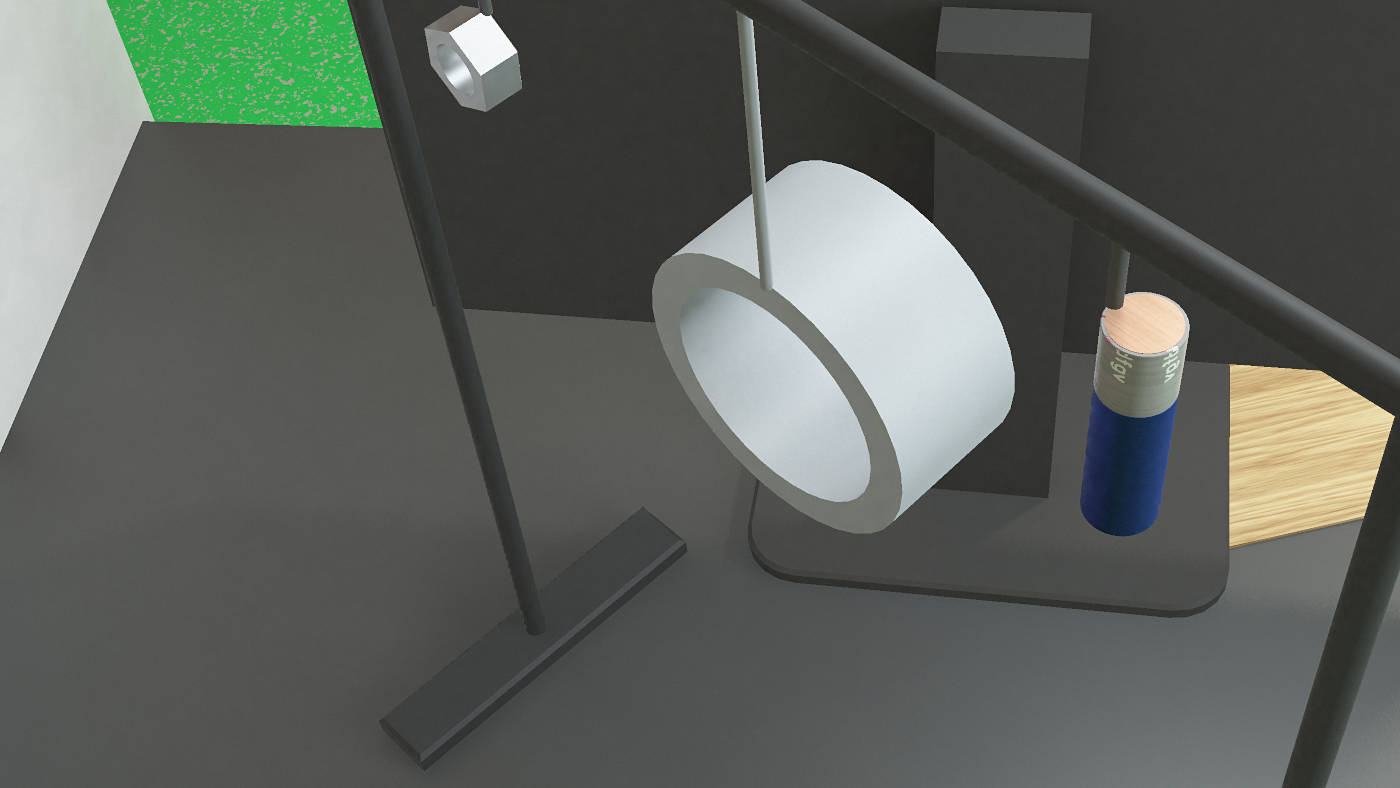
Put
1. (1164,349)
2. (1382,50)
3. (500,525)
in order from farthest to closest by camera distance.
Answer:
(500,525)
(1382,50)
(1164,349)

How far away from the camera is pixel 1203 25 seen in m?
0.730

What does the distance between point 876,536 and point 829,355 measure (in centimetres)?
39.9

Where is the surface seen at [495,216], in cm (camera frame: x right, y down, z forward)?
(-9.0, -7.8, 87.6)

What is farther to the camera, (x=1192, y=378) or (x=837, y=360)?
(x=1192, y=378)

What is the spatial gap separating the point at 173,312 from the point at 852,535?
39.5cm

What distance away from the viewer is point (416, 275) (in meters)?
1.066

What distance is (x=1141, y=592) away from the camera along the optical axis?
89.0 cm

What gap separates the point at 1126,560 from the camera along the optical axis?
0.901m

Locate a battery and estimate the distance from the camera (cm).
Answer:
(1132, 412), 42.4 cm

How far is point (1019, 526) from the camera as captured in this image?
917mm

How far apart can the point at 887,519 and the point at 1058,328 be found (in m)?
0.291

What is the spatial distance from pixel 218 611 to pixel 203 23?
5.700ft

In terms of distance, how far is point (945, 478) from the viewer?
0.927 metres

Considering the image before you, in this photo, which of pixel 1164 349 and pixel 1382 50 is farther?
pixel 1382 50

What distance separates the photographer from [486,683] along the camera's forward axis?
2.912ft

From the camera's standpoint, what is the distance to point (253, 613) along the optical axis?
3.072ft

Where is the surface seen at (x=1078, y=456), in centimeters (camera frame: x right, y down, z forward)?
(17.9, 3.0, 94.0)
